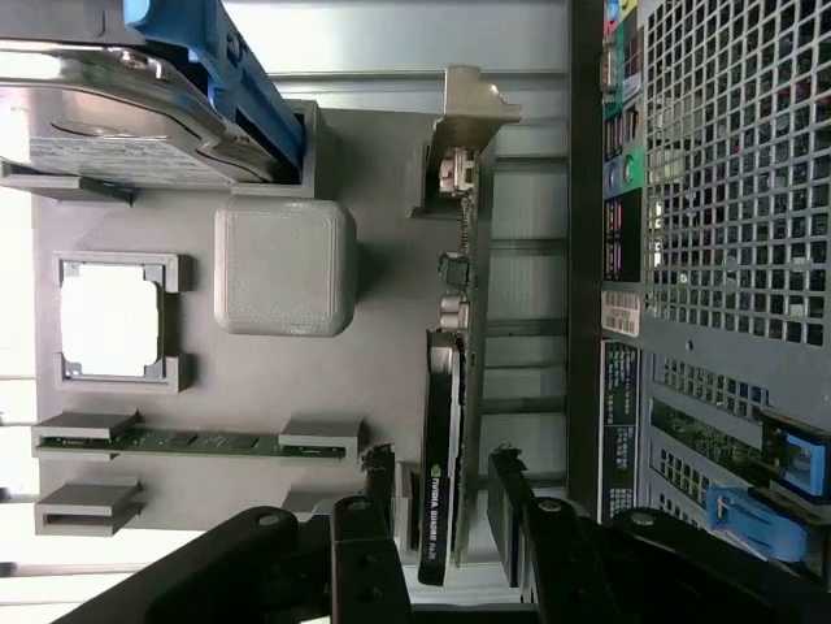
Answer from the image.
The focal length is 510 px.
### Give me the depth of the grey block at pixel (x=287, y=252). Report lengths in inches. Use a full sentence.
Seen from the camera, the grey block at pixel (x=287, y=252) lies at a depth of 4 in.

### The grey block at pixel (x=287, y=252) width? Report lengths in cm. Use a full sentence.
In reality, the grey block at pixel (x=287, y=252) is 3 cm wide.

